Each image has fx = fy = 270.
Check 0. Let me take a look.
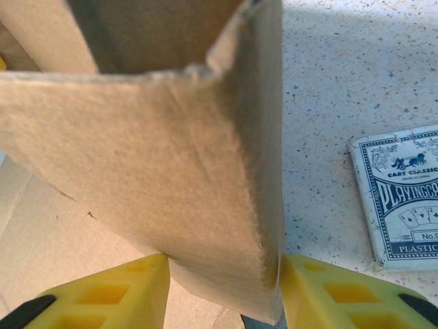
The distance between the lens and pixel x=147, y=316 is 2.8 in.
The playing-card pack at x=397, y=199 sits 6.6 in from the camera.
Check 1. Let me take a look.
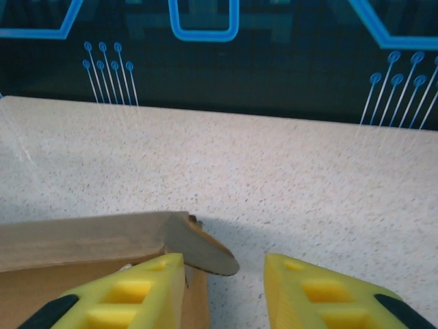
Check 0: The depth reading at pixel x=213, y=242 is 3.1 in.
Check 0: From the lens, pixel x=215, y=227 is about 2.7 in away.
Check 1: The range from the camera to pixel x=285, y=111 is 22.5 in.
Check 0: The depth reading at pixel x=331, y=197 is 7.9 in.
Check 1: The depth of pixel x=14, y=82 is 27.2 in.
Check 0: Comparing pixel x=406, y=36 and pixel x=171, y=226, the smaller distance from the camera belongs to pixel x=171, y=226.
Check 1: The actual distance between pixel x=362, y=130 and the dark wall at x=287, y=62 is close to 7.6 in.
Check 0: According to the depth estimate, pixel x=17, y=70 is 9.7 in from the camera.
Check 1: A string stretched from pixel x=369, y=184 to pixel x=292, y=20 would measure 12.1 in.
